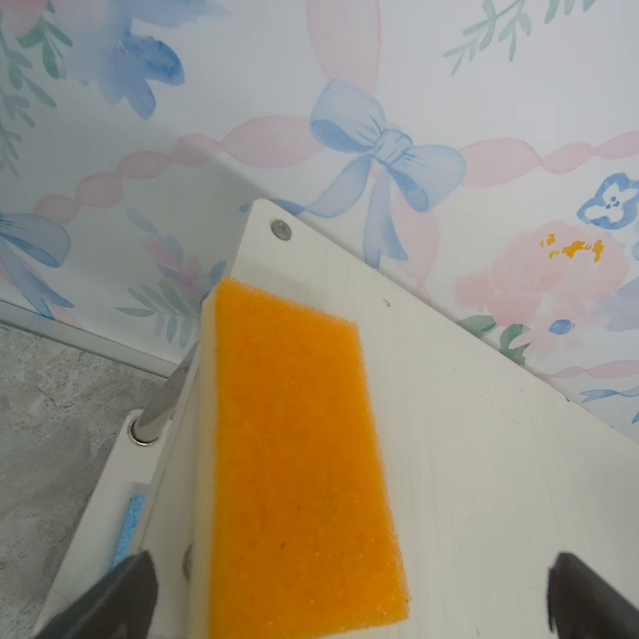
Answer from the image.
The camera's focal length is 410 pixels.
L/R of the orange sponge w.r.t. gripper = left
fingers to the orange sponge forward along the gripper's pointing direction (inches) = 2
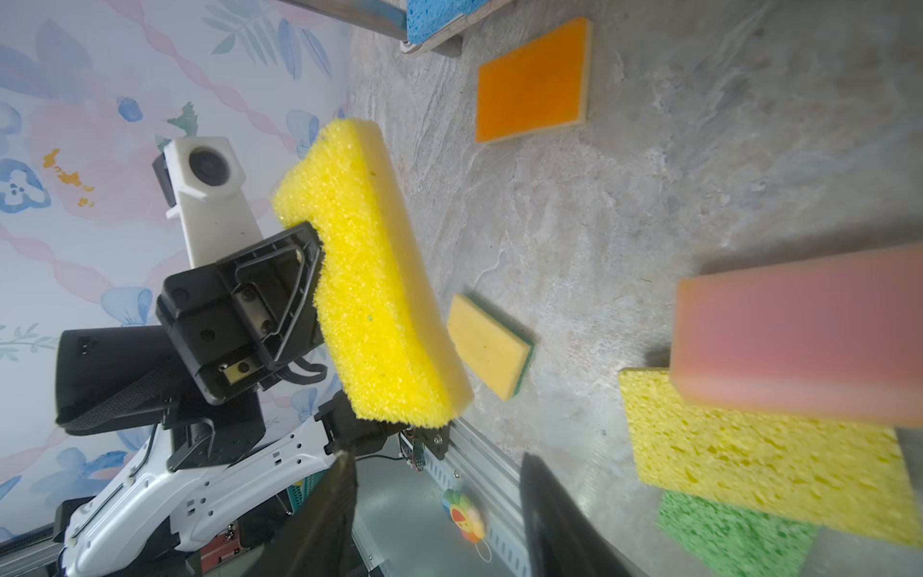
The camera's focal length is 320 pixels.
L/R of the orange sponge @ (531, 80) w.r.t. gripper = right
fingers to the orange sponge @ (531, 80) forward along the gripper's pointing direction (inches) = 11
